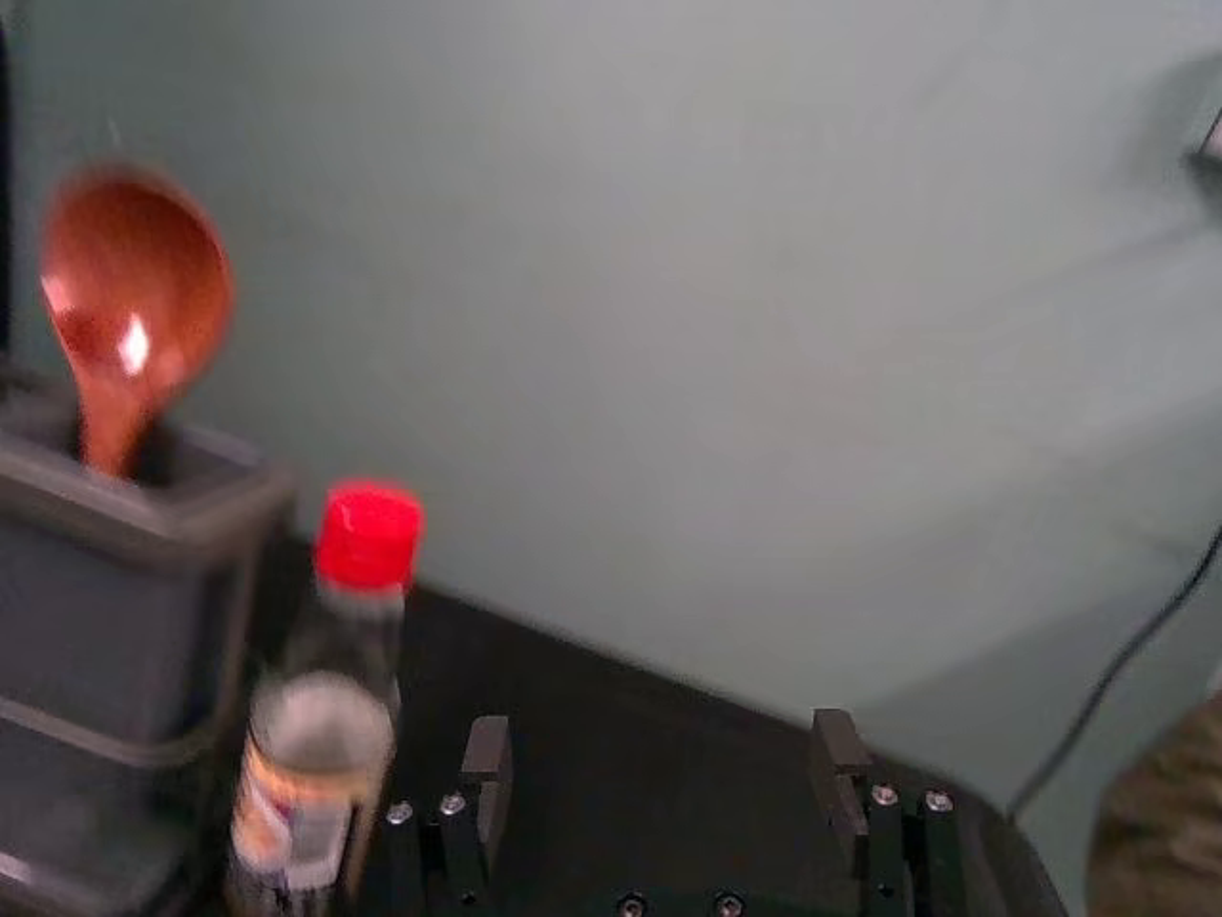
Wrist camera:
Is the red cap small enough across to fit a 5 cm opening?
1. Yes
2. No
1
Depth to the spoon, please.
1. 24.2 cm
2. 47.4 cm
1
